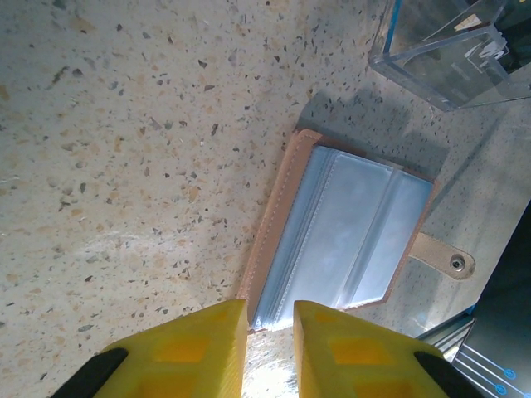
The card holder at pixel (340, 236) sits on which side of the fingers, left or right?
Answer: right
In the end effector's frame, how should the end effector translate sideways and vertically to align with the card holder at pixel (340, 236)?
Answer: 36 mm to the right; 21 mm down
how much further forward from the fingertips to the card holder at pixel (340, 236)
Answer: 73 mm
